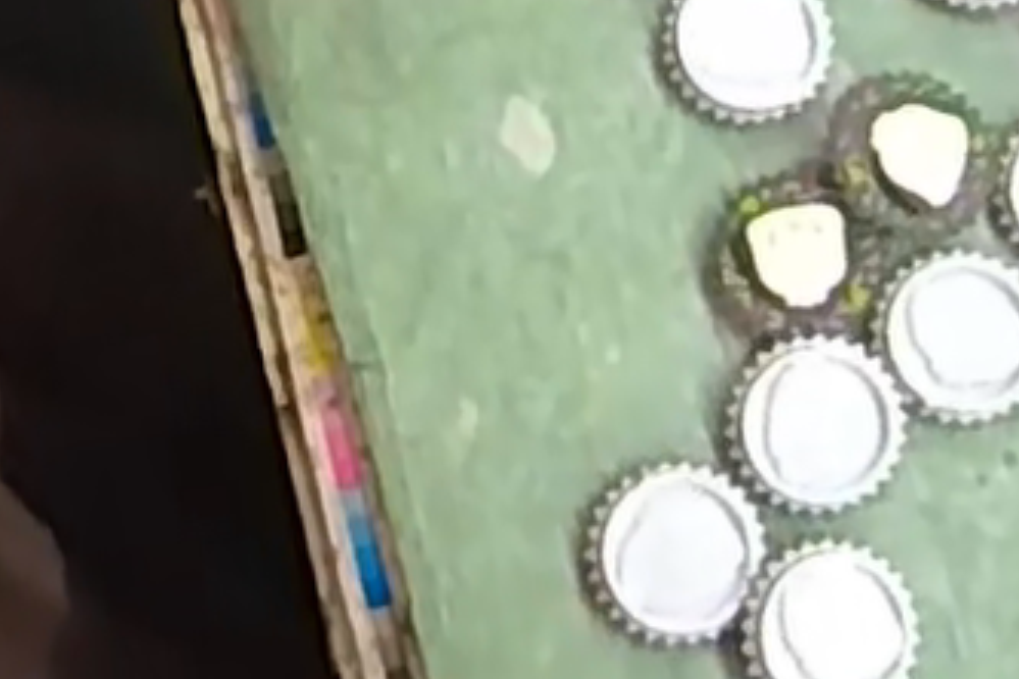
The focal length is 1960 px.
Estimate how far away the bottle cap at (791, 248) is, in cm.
32.1
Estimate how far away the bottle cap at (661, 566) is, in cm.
31.2
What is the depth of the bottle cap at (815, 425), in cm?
31.4
